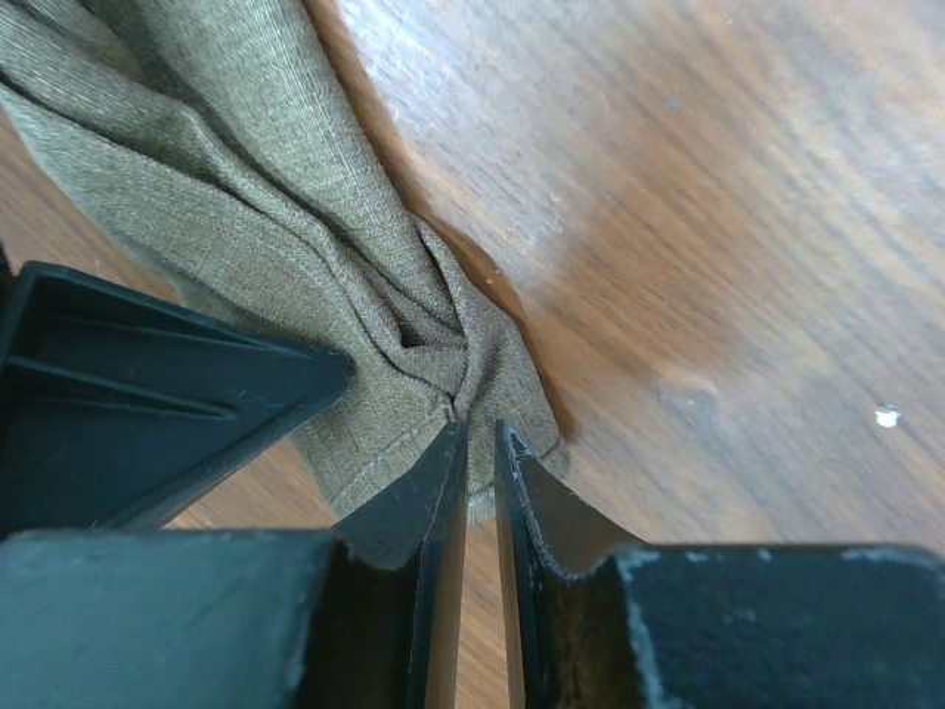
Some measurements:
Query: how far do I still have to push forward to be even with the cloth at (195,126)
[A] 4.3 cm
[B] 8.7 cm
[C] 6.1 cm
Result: [C]
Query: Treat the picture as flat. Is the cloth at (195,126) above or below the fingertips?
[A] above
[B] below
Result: [A]
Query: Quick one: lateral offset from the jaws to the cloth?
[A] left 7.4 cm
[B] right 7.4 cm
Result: [A]
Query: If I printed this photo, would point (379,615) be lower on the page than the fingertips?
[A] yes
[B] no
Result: [A]
